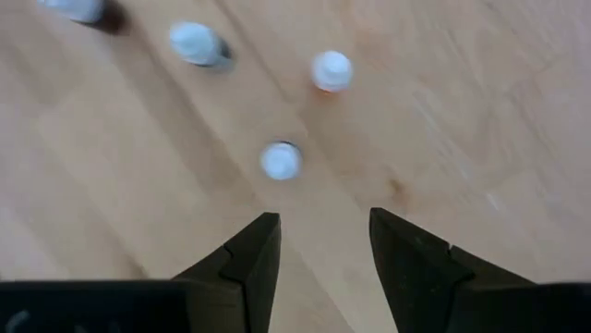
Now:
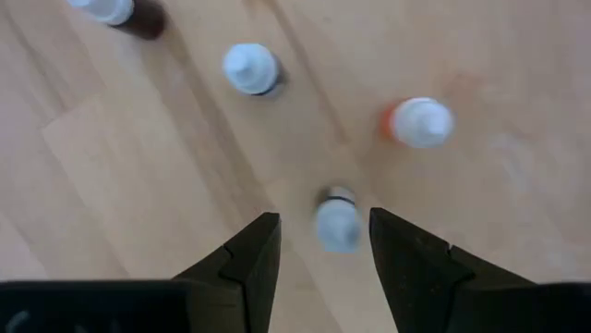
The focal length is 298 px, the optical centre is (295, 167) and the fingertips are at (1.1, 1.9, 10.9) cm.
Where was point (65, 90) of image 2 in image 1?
[47, 86]
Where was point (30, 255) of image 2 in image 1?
[36, 246]
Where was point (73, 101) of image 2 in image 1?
[56, 96]
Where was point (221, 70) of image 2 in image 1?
[173, 49]
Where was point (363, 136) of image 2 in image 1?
[299, 93]
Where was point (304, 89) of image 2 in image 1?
[248, 62]
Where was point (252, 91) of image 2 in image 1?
[197, 61]
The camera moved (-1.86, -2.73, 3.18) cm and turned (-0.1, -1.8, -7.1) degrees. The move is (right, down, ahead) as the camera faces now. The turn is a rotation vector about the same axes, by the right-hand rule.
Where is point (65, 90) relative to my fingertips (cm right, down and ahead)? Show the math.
In image 1: (47, 86)
Lens distortion: small
Corrected for the turn = (47, 86) rotated by (0.1, 1.8, 7.1) degrees = (74, 59)
Shift in y = 59 - 90 = -31 px
Pixels from centre = 59 - 167 = -108 px
Depth = (focal length × move down - pixels from centre × move ahead) / shift = (298 × (-2.73) - (-108) × 3.18) / (-31) = (-813.54 - (-343.44)) / (-31) = -470.1 / (-31) = 15.2 cm
Right of the camera ≈ -11.9 cm
Down from the camera ≈ -4.0 cm
Offset = (right, down, depth) - fingertips = (-11.9, -4.0, 15.2) - (1.1, 1.9, 10.9) = (-13.0, -5.9, 4.3) cm
Would closing now pinch that exact spot? no
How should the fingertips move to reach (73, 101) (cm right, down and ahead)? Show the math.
In image 1: (56, 96)
Lens distortion: small
Corrected for the turn = (56, 96) rotated by (0.1, 1.8, 7.1) degrees = (81, 69)
Shift in y = 69 - 101 = -32 px
Pixels from centre = 69 - 167 = -98 px
Depth = (focal length × move down - pixels from centre × move ahead) / shift = (298 × (-2.73) - (-98) × 3.18) / (-32) = (-813.54 - (-311.64)) / (-32) = -501.9 / (-32) = 15.7 cm
Right of the camera ≈ -11.9 cm
Down from the camera ≈ -3.5 cm
Offset = (right, down, depth) - fingertips = (-11.9, -3.5, 15.7) - (1.1, 1.9, 10.9) = (-13.0, -5.4, 4.8) cm
Would closing now pinch that exact spot? no
